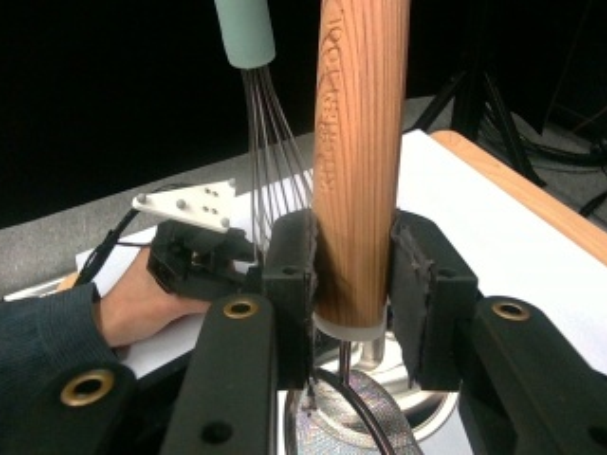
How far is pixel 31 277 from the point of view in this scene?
135.7 centimetres

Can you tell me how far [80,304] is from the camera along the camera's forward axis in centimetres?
36.5

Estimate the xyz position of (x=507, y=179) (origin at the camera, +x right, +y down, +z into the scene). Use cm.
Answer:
(26.9, -6.4, 53.8)

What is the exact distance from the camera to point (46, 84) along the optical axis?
105.0cm

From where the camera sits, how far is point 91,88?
109.8 cm

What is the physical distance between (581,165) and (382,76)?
1680 millimetres

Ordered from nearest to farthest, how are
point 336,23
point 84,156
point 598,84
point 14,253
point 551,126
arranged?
point 336,23 → point 84,156 → point 598,84 → point 14,253 → point 551,126

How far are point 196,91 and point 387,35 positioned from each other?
1.233 metres

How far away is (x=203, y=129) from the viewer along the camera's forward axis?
1.310m

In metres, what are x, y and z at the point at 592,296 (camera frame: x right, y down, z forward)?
(0.277, 0.066, 0.386)

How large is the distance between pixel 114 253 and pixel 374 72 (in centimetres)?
48.4

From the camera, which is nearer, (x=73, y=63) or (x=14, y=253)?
(x=73, y=63)

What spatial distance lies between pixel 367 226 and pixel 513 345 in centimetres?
4.2

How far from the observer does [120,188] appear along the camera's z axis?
133.2cm

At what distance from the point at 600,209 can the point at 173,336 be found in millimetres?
1406

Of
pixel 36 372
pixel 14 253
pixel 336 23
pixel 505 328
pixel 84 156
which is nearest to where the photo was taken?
pixel 505 328

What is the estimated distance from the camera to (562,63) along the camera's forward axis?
3.889 ft

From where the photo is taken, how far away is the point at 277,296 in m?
0.076

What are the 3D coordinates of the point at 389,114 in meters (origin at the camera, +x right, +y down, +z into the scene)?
(0.019, -0.025, 0.092)

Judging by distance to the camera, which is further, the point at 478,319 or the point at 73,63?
the point at 73,63

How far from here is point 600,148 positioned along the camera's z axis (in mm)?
1446

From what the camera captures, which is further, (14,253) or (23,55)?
(14,253)
